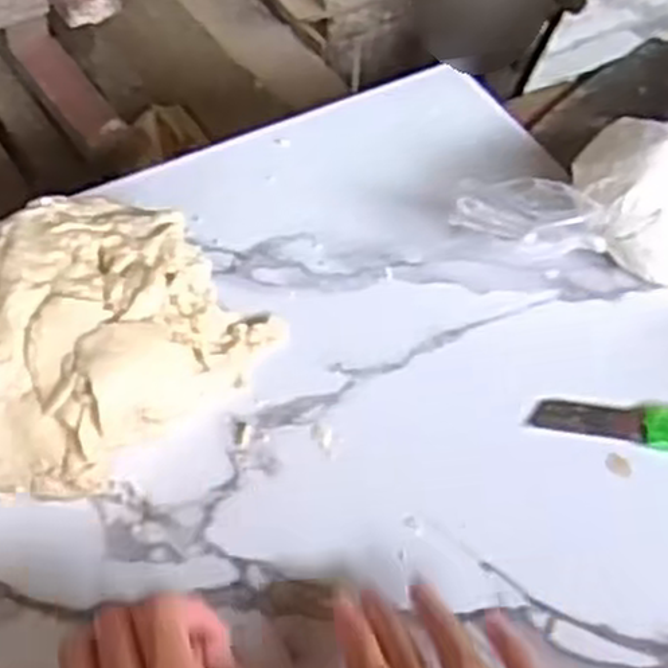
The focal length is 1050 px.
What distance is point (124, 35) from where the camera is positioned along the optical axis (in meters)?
1.211

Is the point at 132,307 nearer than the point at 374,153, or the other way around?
the point at 132,307

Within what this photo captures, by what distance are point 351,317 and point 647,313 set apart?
6.18 inches

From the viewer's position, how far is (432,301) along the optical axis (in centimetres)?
57.0

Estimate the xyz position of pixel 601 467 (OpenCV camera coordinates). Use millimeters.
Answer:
(124, 62, 521)

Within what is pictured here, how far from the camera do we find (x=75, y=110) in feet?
3.473

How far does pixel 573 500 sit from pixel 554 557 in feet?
0.101

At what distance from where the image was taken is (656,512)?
512 mm

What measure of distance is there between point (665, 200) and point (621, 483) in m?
0.143

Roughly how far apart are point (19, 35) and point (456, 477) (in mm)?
839

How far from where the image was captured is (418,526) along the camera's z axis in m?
0.495

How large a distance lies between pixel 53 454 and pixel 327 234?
21.0cm

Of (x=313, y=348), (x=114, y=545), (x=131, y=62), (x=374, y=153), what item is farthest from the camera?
(x=131, y=62)

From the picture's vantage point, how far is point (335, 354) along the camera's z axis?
542 millimetres

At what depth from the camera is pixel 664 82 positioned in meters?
0.696

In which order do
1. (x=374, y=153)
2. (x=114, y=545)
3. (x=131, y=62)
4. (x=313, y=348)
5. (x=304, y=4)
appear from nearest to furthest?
(x=114, y=545), (x=313, y=348), (x=374, y=153), (x=304, y=4), (x=131, y=62)

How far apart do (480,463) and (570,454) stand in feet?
0.143

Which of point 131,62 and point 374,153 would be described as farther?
point 131,62

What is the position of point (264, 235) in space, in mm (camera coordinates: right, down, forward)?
(-39, -55, 585)

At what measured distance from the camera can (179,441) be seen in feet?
1.642

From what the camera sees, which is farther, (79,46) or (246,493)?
(79,46)

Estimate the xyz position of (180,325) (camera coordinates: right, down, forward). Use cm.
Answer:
(-7.3, -0.4, 49.8)

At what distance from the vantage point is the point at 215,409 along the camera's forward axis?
512 mm
